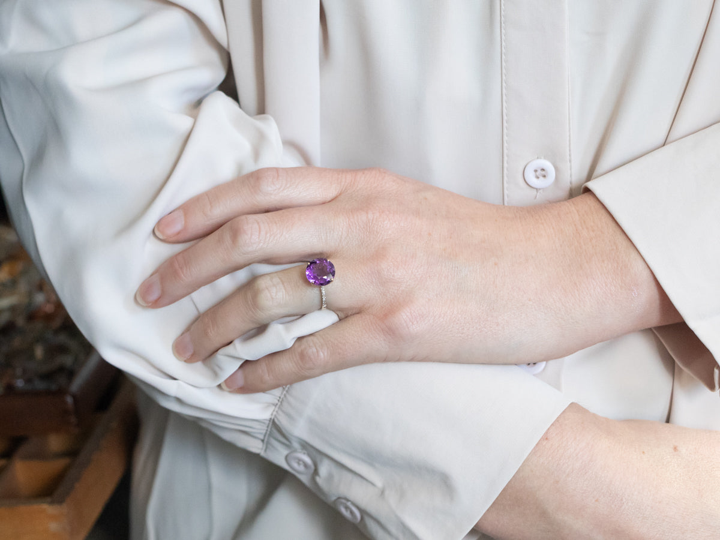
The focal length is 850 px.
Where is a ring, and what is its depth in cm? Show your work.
Pixel: (320, 276)
Edges: (318, 258), (324, 309)
Apparent span = √((324 - 318)² + (309 - 258)²) = 51 px
Actual span ≈ 1.8 cm
Distance = focal length × actual span / apparent span = 850 × 1.8 / 51 = 30.0 cm
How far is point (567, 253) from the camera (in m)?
0.314
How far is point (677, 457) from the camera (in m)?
0.315
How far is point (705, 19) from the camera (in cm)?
30.8
